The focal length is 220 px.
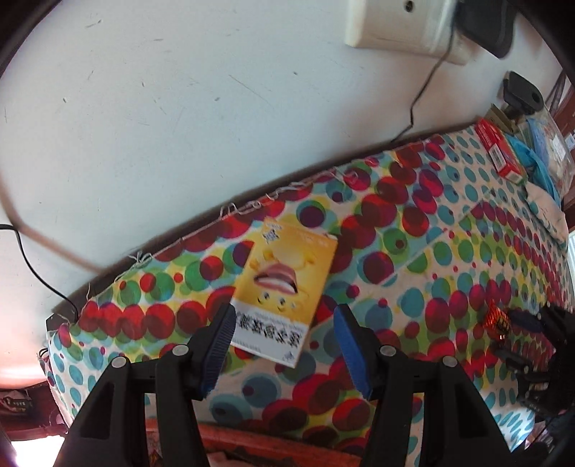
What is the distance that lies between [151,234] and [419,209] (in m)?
0.248

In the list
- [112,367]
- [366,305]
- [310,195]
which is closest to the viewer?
[112,367]

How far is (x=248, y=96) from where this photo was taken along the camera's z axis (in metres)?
0.104

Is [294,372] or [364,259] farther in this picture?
[364,259]

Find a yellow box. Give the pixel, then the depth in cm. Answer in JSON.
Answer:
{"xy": [283, 287], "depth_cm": 13.2}

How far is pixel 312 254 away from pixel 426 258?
0.363 ft

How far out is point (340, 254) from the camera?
16.8 cm

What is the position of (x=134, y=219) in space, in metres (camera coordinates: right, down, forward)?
(-0.116, -0.022, 0.142)

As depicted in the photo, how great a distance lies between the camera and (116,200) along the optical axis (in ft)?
0.384

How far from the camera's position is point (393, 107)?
0.159m

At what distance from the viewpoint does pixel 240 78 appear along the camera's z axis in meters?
0.091

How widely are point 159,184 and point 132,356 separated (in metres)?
0.147

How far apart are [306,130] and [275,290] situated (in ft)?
0.388

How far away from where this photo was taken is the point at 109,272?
16.9 centimetres

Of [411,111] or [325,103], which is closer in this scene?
[325,103]

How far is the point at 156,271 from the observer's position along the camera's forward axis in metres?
0.164

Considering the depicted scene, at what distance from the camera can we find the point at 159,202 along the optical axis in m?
0.143

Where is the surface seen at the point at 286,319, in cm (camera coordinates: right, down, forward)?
(0.2, 4.2, 12.6)
